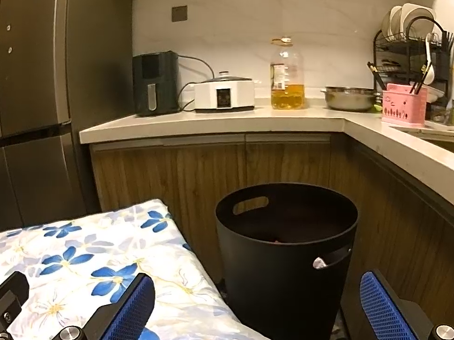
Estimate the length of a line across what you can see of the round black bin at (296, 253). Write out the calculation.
Real size ~ 18.7 cm
Edge pixels: (222, 260), (344, 284)
Size in the image = sqrt((344 - 222)**2 + (284 - 260)**2) = 124 px
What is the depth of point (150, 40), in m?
1.29
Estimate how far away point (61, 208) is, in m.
0.91
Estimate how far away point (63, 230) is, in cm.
51.2
